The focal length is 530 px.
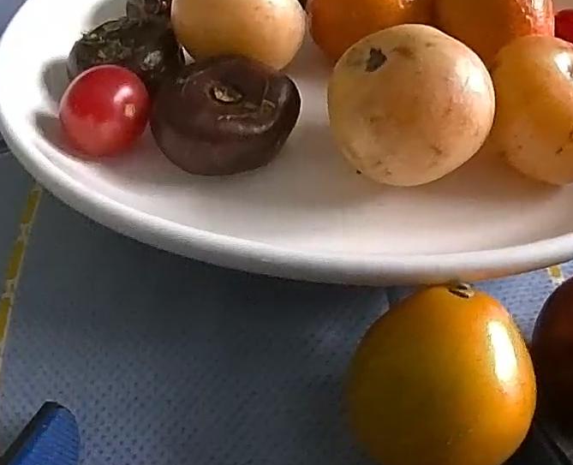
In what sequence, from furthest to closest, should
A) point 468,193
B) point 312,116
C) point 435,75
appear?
point 312,116 → point 468,193 → point 435,75

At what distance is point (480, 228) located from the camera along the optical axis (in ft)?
0.443

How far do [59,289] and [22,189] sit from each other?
0.155 ft

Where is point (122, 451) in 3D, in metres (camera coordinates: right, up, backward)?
(-0.038, -0.050, -0.110)

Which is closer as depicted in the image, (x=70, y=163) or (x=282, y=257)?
(x=282, y=257)

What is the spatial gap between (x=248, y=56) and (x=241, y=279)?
7.0cm

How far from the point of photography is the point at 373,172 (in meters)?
0.133

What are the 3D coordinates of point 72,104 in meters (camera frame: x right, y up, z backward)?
(-0.061, 0.037, -0.138)

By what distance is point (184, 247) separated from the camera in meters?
0.102

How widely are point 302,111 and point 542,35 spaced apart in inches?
3.22

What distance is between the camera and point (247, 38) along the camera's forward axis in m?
0.156

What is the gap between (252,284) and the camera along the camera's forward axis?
0.138 meters

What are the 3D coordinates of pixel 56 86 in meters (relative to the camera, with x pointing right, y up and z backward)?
(-0.081, 0.052, -0.169)

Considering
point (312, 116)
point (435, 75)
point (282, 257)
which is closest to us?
point (282, 257)

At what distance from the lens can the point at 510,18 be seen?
149 mm

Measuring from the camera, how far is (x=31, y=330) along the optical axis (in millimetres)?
130

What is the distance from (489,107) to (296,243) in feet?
0.198

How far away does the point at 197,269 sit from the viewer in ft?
0.465

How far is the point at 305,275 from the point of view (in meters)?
0.098

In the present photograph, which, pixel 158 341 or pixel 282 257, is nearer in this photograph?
pixel 282 257

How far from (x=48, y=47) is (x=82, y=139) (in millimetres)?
67

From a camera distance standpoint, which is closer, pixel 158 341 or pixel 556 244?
pixel 556 244

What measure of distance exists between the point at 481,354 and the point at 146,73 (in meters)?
0.128
